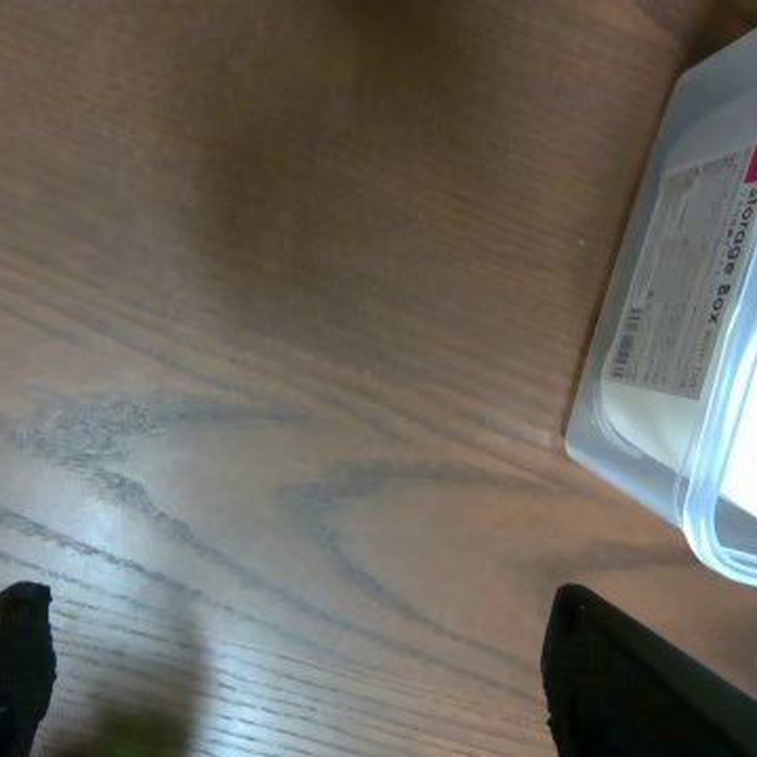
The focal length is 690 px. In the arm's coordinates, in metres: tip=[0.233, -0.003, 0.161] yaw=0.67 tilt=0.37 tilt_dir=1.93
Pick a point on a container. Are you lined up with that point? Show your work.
Container: at (720, 217)
Going straight down, the gripper lands at: (240, 425)
Offset right in the picture: about 0.149 m
Offset up in the picture: about 0.076 m
Picture right, in the arm's axes = (cos(yaw), sin(yaw)) = (cos(0.67), sin(0.67)) = (0.784, 0.621)
Picture up, in the arm's axes = (-sin(yaw), cos(yaw)) = (-0.621, 0.784)
Move = offset right * picture right + offset up * picture up = 0.149 * (0.784, 0.621) + 0.076 * (-0.621, 0.784) = (0.070, 0.152) m
New position = tip + move = (0.233, -0.003) + (0.070, 0.152) = (0.303, 0.149) m
Distance to move = sqrt(0.070^2 + 0.152^2) = 0.167 m
Lined up (within 0.02 m)? 0.167 >= 0.02, so no
